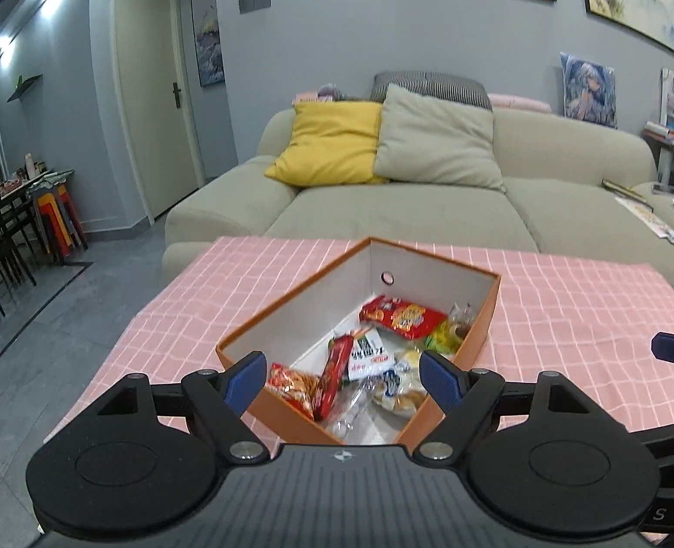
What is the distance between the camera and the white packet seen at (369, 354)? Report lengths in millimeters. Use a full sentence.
The camera is separated from the white packet seen at (369, 354) by 401 mm.
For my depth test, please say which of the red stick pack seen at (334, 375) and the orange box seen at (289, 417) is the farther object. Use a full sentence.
Ranking the red stick pack seen at (334, 375) and the orange box seen at (289, 417) by depth, the farther comes out as the red stick pack.
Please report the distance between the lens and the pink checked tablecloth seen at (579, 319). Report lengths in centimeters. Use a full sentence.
The pink checked tablecloth seen at (579, 319) is at a depth of 43.8 cm.
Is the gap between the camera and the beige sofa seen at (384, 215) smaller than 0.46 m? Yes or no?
No.
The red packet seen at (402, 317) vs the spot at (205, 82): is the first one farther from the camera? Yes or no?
No.
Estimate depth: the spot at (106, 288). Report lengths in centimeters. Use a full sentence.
Relative to the camera, the spot at (106, 288) sits at a depth of 146.6 cm.
